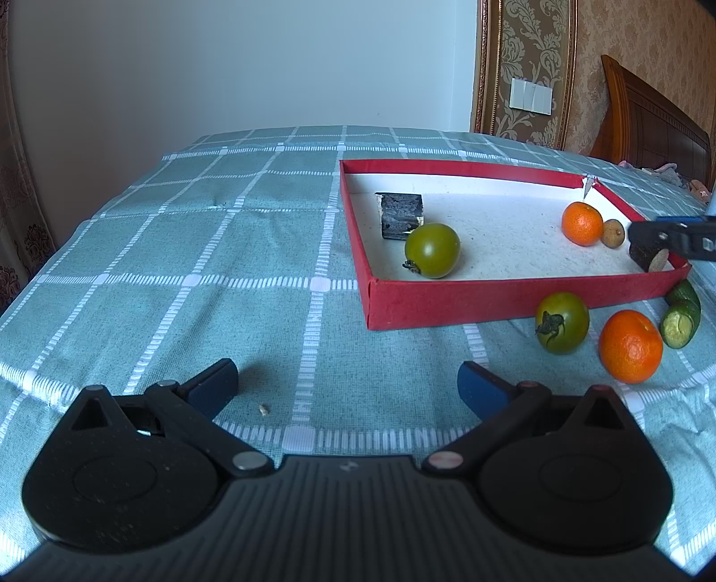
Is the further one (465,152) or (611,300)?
(465,152)

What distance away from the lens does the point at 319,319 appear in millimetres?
190

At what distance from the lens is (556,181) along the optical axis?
328mm

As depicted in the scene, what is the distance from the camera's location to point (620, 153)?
32.69 inches

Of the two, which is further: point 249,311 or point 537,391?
point 249,311

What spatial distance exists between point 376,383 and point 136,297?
0.558 feet

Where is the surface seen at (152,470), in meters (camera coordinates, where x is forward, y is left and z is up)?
(0.050, 0.038, -0.037)

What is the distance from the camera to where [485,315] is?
17.9 cm

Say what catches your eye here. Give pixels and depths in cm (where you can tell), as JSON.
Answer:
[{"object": "wooden headboard", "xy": [649, 126]}, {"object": "orange mandarin", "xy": [582, 223], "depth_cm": 24.3}, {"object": "green tomato", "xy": [432, 251], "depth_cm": 19.5}, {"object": "crumb", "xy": [263, 408], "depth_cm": 14.2}, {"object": "red-walled tray", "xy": [448, 309], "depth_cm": 17.2}, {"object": "small tan fruit", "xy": [612, 233], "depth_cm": 24.7}]

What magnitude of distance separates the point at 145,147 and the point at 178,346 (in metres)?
0.768

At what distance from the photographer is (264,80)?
26.62 inches

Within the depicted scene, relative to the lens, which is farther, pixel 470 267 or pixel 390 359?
pixel 470 267

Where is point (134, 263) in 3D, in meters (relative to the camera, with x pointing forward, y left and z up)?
(0.231, 0.173, 0.015)

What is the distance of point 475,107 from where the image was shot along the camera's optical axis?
0.743 meters

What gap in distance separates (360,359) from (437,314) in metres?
0.048

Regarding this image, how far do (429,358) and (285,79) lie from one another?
76.7 centimetres

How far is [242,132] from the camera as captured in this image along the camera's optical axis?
59.2 cm

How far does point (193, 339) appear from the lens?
172mm
